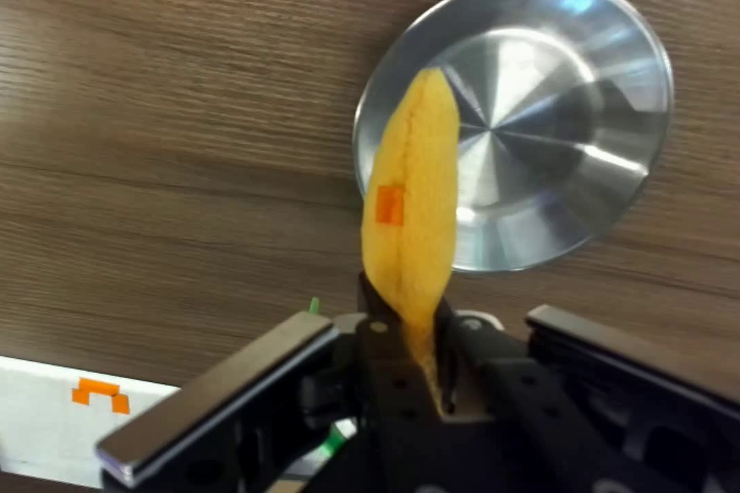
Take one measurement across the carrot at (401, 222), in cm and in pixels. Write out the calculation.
Actual span ≈ 2.7 cm
Opposite edges: (363, 221), (456, 225)
Span in the image = sqrt((456 - 363)^2 + (225 - 221)^2) = 93 px
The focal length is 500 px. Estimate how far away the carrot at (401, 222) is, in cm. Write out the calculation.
Distance from the camera = focal length * actual span / span in the image = 500 * 2.7 / 93 = 14.5 cm
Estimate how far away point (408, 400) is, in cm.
9.1
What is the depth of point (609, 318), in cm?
30.3
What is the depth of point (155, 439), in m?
0.09
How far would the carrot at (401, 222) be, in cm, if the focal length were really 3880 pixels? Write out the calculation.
Distance from the camera = focal length * actual span / span in the image = 3880 * 2.7 / 93 = 112.6 cm
